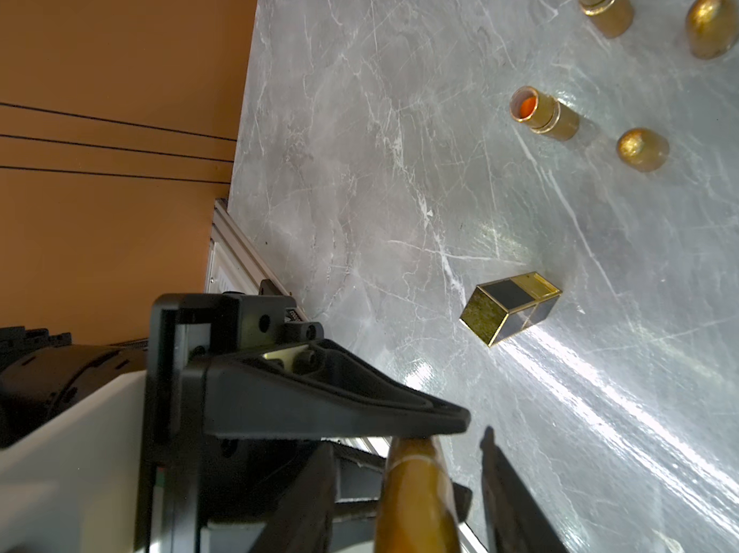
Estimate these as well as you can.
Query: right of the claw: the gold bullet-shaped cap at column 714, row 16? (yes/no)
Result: yes
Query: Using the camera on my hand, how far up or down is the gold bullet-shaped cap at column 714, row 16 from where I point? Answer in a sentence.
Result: It's 10.6 cm up.
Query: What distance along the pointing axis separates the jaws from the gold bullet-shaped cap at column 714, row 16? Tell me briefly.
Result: Something like 11.4 cm.
